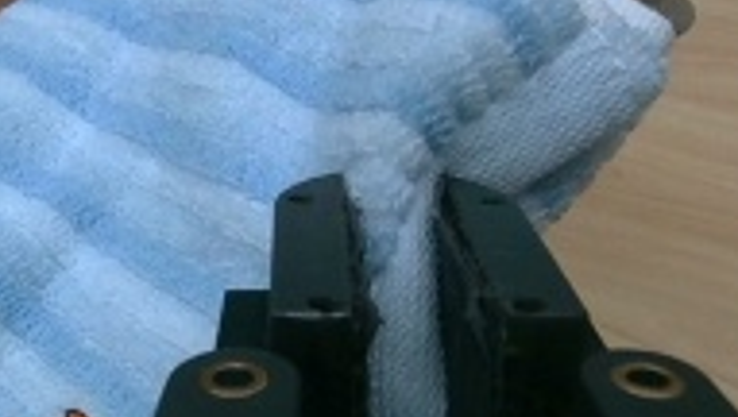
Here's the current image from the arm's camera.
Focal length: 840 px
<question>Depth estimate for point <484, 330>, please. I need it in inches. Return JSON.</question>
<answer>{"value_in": 3.2}</answer>
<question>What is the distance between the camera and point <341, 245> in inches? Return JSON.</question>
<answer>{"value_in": 3.5}</answer>
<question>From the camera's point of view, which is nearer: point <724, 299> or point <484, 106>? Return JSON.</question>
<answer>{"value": "point <484, 106>"}</answer>
